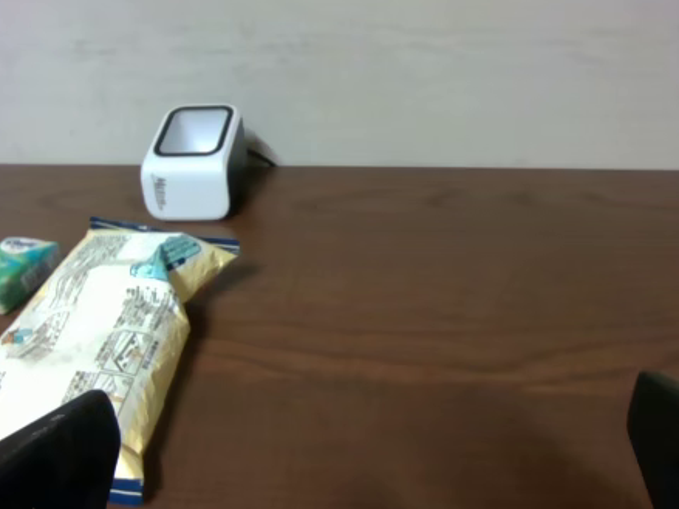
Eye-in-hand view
Operator: Which of the two, the spot at (x=229, y=486) or the spot at (x=254, y=223), is further from the camera?
A. the spot at (x=229, y=486) B. the spot at (x=254, y=223)
Robot: B
Operator: Which one's nearer, the spot at (x=664, y=293) or the spot at (x=617, y=96)?
A. the spot at (x=617, y=96) B. the spot at (x=664, y=293)
Robot: B
Operator: Please tell me the depth of the spot at (x=170, y=30) as seen from the camera.
A. 0.556 m B. 0.977 m
Robot: A
Operator: Say which is more distant from the camera: the spot at (x=415, y=54) or the spot at (x=20, y=361).
A. the spot at (x=415, y=54) B. the spot at (x=20, y=361)
Robot: A
Operator: Not the pixel distance, the real one: how far is the spot at (x=664, y=293) from the spot at (x=20, y=361)?
A. 0.442 m B. 0.754 m
Robot: A
